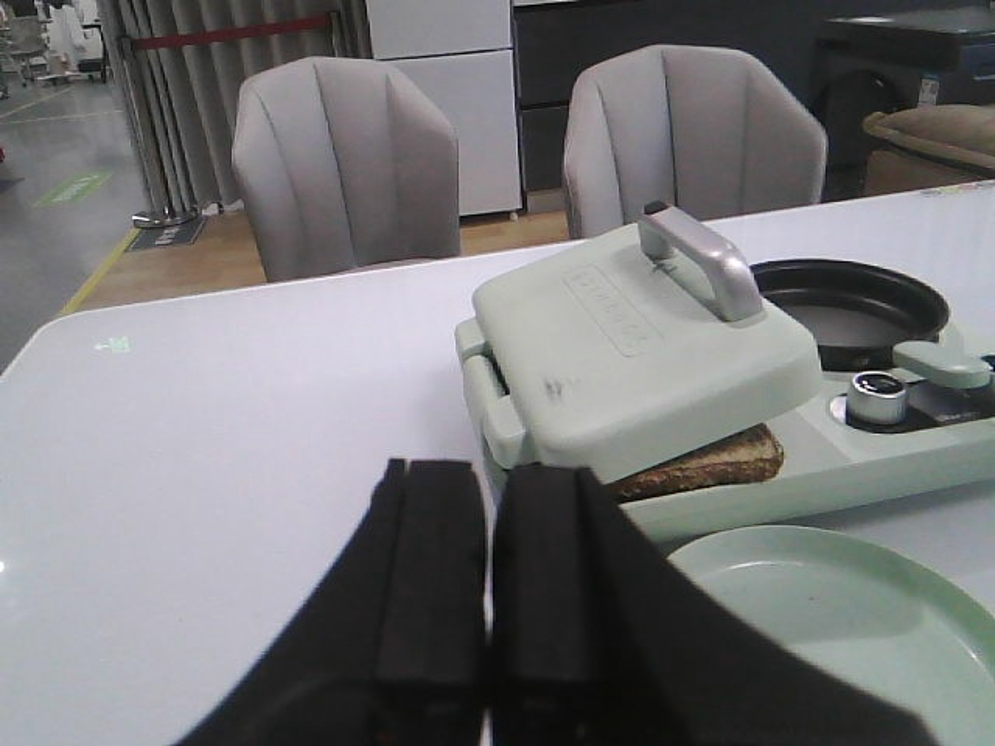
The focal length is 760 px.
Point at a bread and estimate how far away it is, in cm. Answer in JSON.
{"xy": [743, 457], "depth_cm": 41.8}
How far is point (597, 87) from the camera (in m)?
1.403
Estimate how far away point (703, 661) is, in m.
0.068
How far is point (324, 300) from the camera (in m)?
0.863
